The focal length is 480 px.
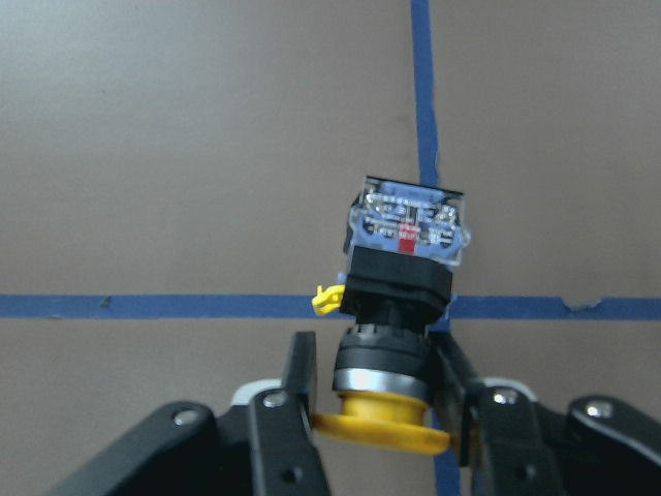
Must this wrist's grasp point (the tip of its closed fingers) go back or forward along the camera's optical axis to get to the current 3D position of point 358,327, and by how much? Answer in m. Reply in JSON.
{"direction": "back", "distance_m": 0.024}

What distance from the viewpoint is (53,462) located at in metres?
0.18

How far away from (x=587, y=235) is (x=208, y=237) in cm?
16.7

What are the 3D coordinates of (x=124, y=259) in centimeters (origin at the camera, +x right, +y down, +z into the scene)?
(-9.2, 0.6, 20.6)

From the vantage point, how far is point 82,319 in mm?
198

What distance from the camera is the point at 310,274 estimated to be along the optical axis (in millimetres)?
206

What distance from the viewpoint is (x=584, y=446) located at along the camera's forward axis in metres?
0.10

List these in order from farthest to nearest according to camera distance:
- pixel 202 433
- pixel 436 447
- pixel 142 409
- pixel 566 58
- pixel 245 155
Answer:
pixel 566 58, pixel 245 155, pixel 142 409, pixel 436 447, pixel 202 433

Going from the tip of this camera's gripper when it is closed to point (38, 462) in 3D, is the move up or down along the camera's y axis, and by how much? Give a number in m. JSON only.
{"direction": "down", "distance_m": 0.043}

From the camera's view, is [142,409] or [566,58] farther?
[566,58]

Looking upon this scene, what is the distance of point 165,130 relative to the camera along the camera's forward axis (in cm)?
22.6

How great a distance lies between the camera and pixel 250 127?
0.746 ft

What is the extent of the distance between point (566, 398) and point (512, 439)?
115mm

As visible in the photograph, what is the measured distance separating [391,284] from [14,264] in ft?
0.55

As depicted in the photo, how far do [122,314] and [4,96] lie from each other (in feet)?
0.42

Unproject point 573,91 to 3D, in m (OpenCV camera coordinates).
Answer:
(0.116, -0.076, 0.237)

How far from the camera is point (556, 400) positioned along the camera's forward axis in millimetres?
192

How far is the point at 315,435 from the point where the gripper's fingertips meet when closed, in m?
0.05

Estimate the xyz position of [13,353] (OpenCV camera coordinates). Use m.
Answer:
(-0.131, 0.043, 0.194)

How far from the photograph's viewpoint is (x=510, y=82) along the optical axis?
23.8cm

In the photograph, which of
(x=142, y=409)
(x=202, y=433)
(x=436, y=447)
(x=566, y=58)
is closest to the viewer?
(x=202, y=433)

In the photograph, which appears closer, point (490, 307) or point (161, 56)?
point (490, 307)

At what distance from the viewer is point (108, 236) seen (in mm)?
210

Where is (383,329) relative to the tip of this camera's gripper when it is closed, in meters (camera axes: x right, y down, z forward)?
(0.001, -0.016, -0.025)

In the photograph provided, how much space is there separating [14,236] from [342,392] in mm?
167

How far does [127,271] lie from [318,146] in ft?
0.33

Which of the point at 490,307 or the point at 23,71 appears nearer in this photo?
the point at 490,307
